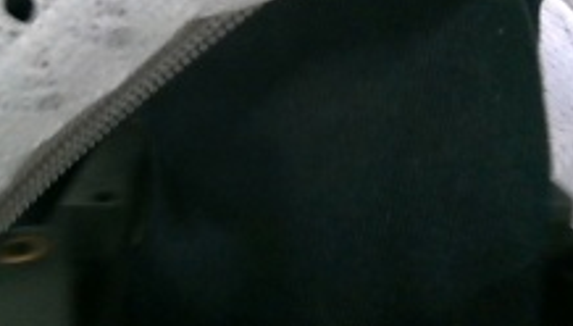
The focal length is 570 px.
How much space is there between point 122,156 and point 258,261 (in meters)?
0.03

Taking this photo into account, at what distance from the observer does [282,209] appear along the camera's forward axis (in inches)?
3.35

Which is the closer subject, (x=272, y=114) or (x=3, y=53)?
(x=3, y=53)

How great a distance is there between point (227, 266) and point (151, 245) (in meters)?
0.01

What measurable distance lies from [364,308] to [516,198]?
0.03 meters

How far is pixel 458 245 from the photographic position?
0.08 meters

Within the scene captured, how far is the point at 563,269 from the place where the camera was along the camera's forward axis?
0.08 meters

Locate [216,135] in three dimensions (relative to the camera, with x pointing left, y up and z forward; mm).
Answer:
(11, 4, 86)

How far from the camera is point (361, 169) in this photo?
0.08 metres

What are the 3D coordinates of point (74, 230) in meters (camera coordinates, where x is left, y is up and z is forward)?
(0.027, -0.009, 0.072)

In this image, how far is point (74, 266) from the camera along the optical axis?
6.7 centimetres

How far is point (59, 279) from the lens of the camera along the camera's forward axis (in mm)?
64

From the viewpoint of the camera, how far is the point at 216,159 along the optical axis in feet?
0.28

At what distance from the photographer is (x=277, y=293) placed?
3.35 inches

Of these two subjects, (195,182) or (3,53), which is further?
(195,182)

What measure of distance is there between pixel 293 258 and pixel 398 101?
0.03 meters

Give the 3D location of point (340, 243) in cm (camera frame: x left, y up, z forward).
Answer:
(-0.8, -1.1, 8.5)

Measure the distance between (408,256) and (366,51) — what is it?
3.0 centimetres

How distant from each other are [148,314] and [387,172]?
0.04m

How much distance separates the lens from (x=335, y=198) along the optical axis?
84 mm
